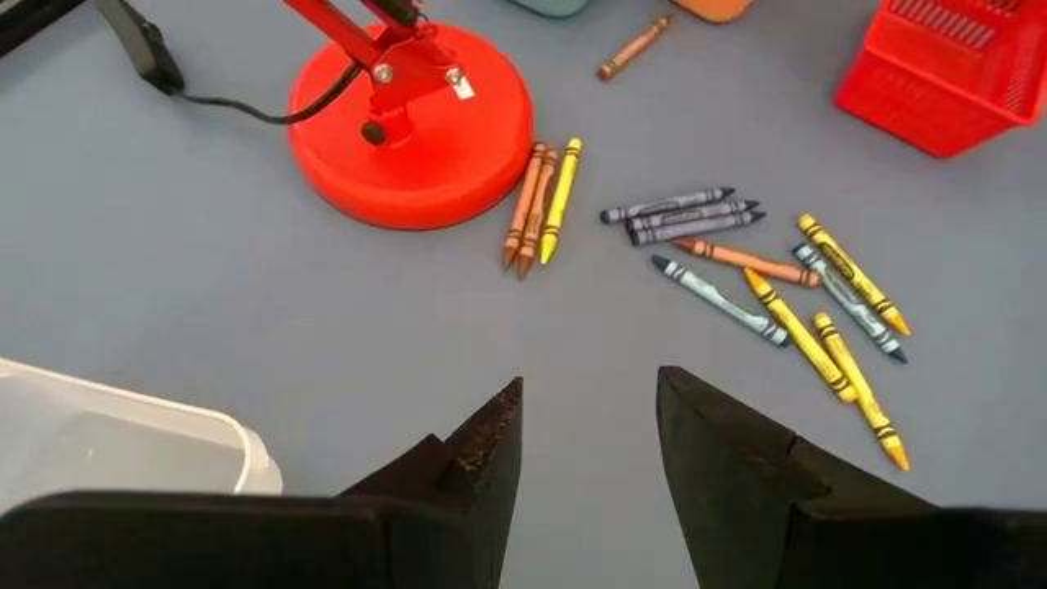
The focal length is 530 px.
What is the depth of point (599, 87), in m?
0.369
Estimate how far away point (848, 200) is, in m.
0.352
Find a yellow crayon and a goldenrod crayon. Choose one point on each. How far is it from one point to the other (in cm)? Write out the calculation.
Yellow crayon: pixel (769, 296), depth ≈ 30.9 cm
Goldenrod crayon: pixel (830, 336), depth ≈ 30.3 cm
Difference across the image ≈ 4.0 cm
Depth difference = 30.9 - 30.3 = 0.6 cm
Distance = √(difference across the image² + depth difference²) = √(4.0² + 0.6²) = 4.0 cm
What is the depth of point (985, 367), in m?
0.313
